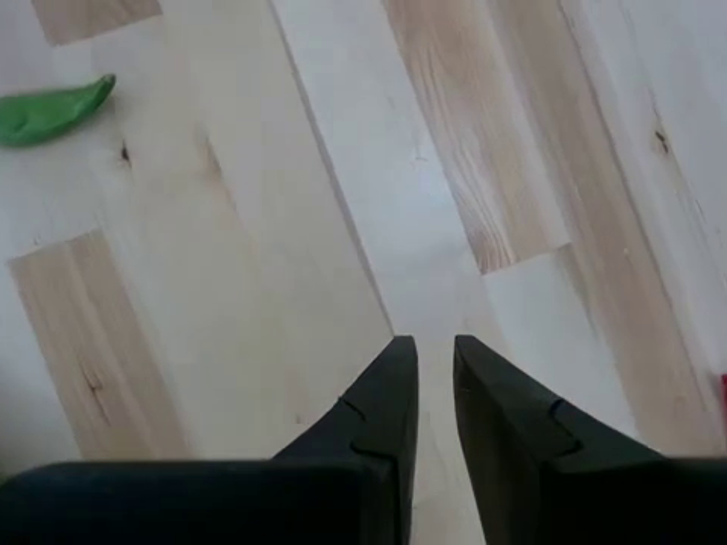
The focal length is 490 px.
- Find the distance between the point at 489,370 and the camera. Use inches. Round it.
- 3 inches
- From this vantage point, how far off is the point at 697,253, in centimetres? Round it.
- 21 centimetres
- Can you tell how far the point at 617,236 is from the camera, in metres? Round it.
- 0.21 metres
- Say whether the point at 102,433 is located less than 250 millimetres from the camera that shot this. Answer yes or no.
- Yes
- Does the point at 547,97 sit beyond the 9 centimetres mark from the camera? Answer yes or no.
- Yes
